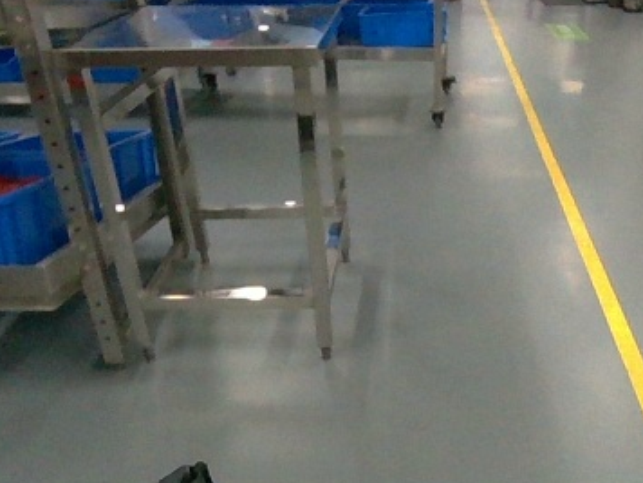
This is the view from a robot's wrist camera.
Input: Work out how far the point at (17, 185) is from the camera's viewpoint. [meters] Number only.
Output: 2.04
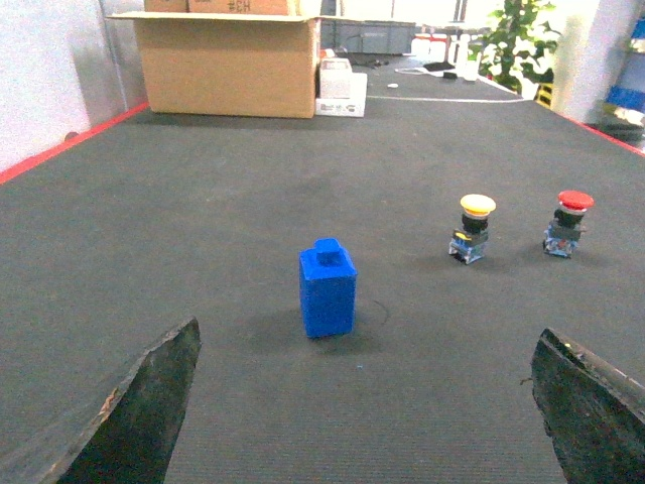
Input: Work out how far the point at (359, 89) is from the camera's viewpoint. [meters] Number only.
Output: 1.33
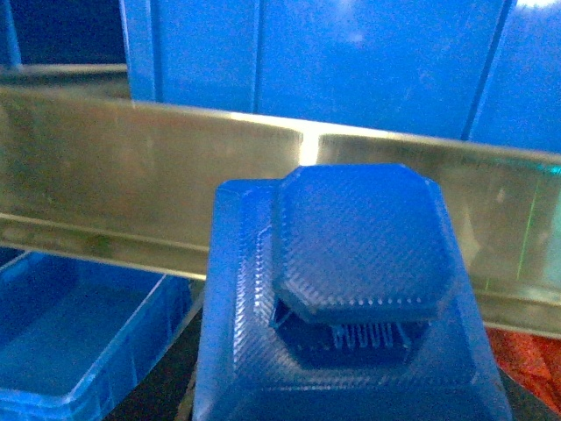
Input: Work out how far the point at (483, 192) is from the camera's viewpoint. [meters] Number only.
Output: 0.18
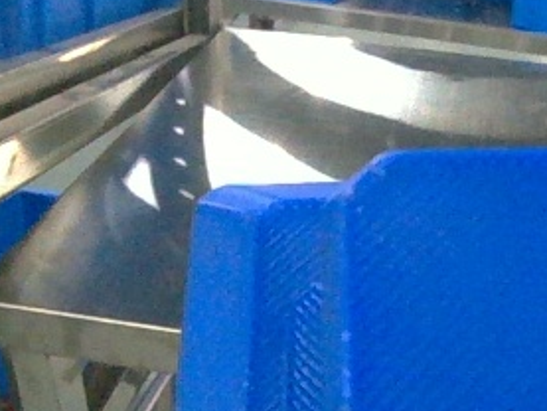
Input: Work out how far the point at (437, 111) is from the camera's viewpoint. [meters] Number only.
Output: 0.86
